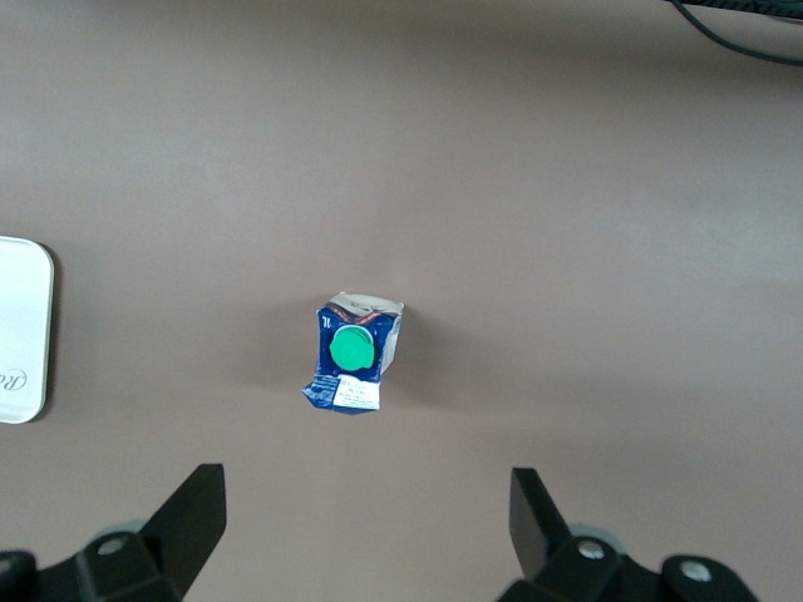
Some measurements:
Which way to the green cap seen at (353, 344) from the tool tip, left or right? left
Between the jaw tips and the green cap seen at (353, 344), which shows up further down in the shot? the jaw tips
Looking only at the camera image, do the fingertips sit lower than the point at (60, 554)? no
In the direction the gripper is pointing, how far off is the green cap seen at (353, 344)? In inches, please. 7.9
